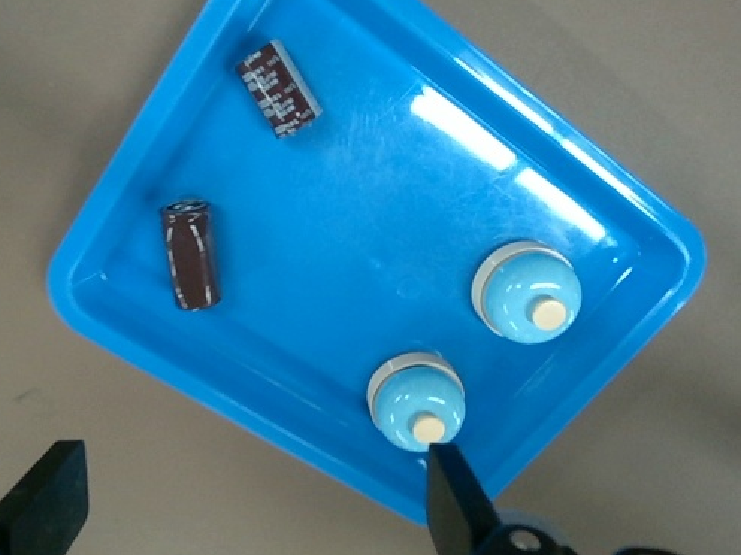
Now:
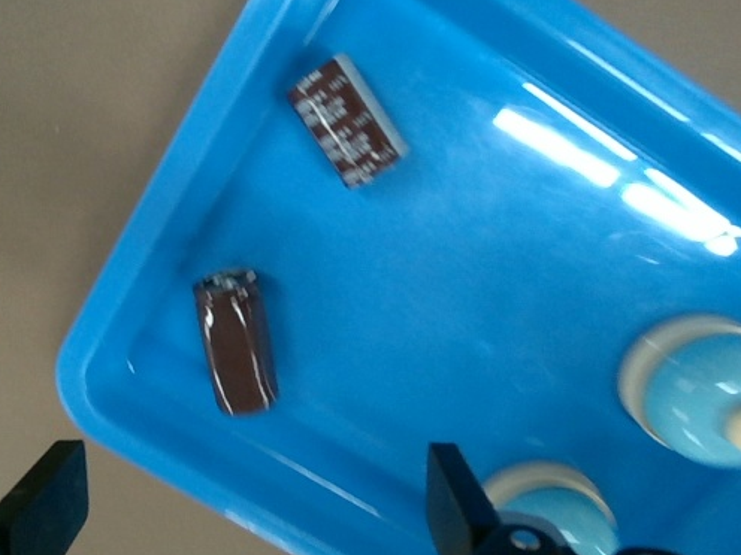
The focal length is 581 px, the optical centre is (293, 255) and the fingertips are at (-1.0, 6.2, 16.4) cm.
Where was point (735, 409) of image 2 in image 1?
[537, 300]
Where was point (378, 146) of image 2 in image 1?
[301, 108]
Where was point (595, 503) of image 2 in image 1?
[453, 380]
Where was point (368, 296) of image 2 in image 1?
[290, 222]
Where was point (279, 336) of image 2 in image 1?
[223, 251]
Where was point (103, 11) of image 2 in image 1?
out of view
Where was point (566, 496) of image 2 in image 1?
[431, 373]
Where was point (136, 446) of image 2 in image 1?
[111, 336]
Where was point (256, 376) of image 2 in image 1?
[205, 281]
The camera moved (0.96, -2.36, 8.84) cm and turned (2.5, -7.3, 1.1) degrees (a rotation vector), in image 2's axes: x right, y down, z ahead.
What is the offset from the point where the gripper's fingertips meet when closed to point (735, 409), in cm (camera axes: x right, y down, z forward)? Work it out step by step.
Same point in image 1: (537, 300)
Lens distortion: small
Without the rotation = (537, 300) rotated by (-2.5, 7.3, -1.1) degrees = (632, 324)
Parallax in x = 632 - 735 = -103 px
Pixels from centre = 632 - 293 = 339 px
Depth = (focal length · move right - pixels from centre · move ahead) / parallax = (581 · 0.96 - 339 · 8.84) / (-103) = (557.76 - 2996.76) / (-103) = -2439 / (-103) = 23.7 cm
Right of the camera ≈ 18.3 cm
Down from the camera ≈ 6.4 cm
Offset = (right, down, depth) - fingertips = (18.3, 6.4, 23.7) - (-1.0, 6.2, 16.4) = (19.3, 0.2, 7.3) cm
If I closed now, would that point be between the fingertips? no
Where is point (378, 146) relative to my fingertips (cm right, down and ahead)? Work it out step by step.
Same point in image 1: (301, 108)
Lens distortion: small
Without the rotation = (301, 108) rotated by (-2.5, 7.3, -1.1) degrees = (373, 133)
Parallax in y = 133 - 146 = -13 px
Pixels from centre = 133 - 255 = -122 px
Depth = (focal length · move down - pixels from centre · move ahead) / parallax = (581 · (-2.36) - (-122) · 8.84) / (-13) = (-1371.16 - (-1078.48)) / (-13) = -292.68 / (-13) = 22.5 cm
Right of the camera = (x - centre x) · depth / focal length = (378 - 293) · 22.5 / 581 = 3.3 cm
Down from the camera = (y - centre y) · depth / focal length = (146 - 255) · 22.5 / 581 = -4.2 cm
Offset = (right, down, depth) - fingertips = (3.3, -4.2, 22.5) - (-1.0, 6.2, 16.4) = (4.3, -10.4, 6.1) cm
If I closed now, would that point be between the fingertips? no
